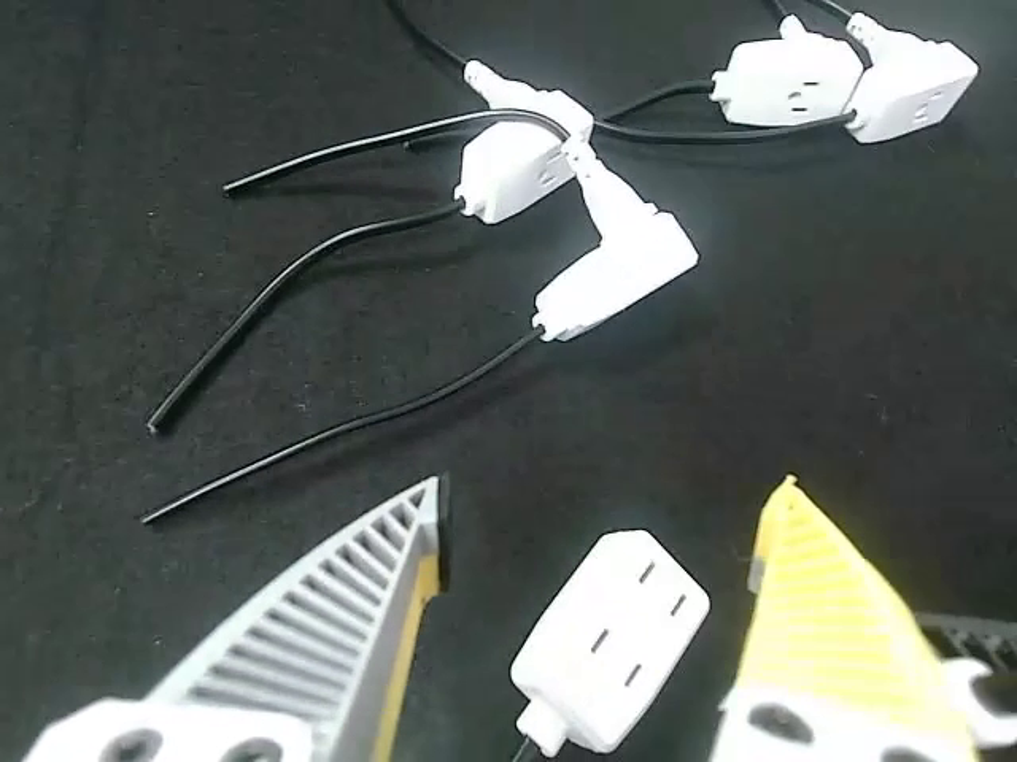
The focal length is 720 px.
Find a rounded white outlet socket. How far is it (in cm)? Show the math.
Location: (612, 637)
Opposite edges: (549, 608), (660, 689)
Size in the image = sqrt((660 - 549)^2 + (689 - 608)^2) = 137 px
Real size: about 3.3 cm
Distance from the camera = focal length * real size / size in the image = 720 * 3.3 / 137 = 17.3 cm
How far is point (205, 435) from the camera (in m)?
0.215
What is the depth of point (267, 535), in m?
0.204
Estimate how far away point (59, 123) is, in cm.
25.8
